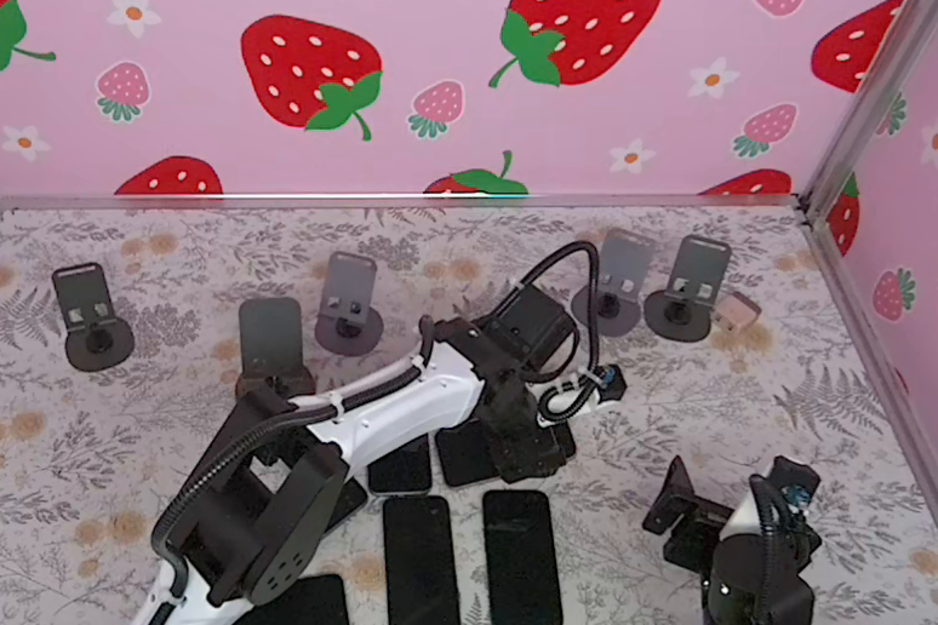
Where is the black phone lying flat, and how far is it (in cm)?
(416, 529), 92.7 cm
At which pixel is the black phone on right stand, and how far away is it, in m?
(524, 586), 0.876 m
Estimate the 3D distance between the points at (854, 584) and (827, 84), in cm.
61.9
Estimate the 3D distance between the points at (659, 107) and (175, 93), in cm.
63.1
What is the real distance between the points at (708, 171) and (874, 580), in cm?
58.2
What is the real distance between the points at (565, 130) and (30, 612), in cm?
85.7
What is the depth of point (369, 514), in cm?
94.3
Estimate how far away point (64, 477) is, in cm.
97.2
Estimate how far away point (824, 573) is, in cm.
90.7
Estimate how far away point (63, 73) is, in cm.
111.5
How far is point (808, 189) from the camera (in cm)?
126.0
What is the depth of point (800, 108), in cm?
115.9
